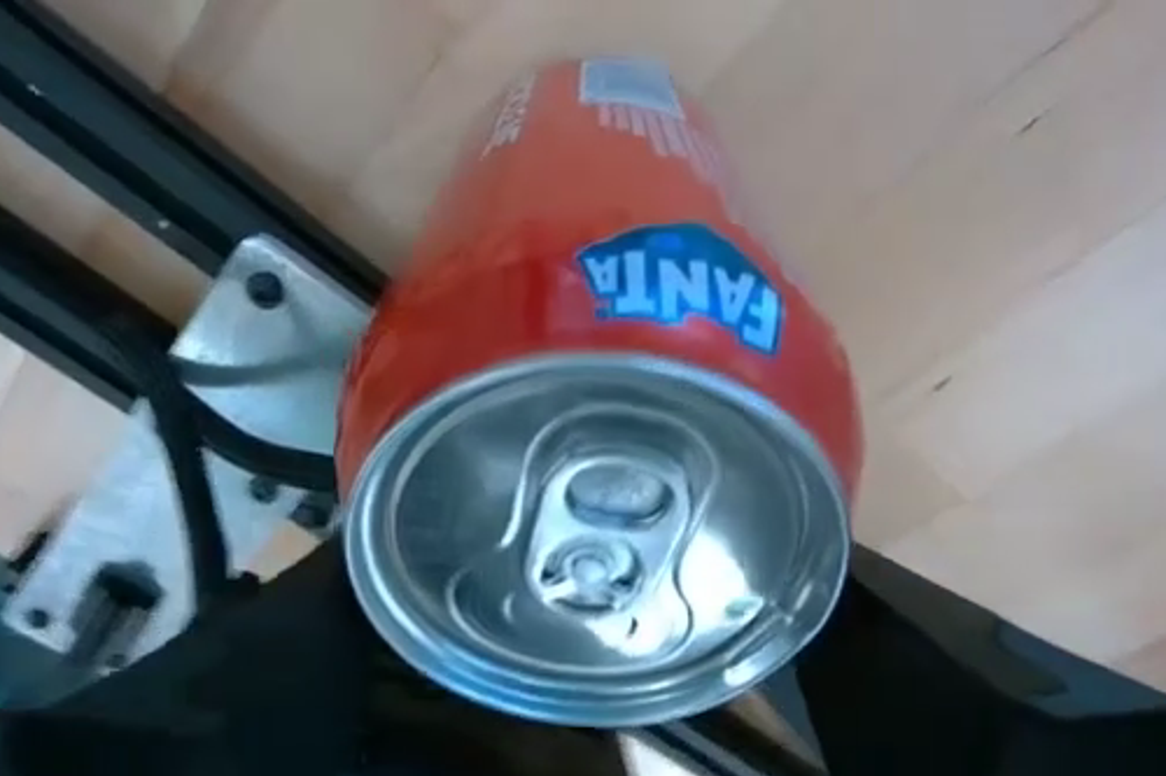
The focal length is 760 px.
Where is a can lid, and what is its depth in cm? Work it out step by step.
Position in the image: (600, 537)
Edges: (346, 540), (847, 540)
Size in the image = 847 - 346 = 501 px
Actual size ≈ 4.7 cm
Distance = focal length * actual size / size in the image = 760 * 4.7 / 501 = 7.1 cm
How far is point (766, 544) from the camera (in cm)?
7.2
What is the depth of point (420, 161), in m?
0.183
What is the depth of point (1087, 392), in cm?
19.9
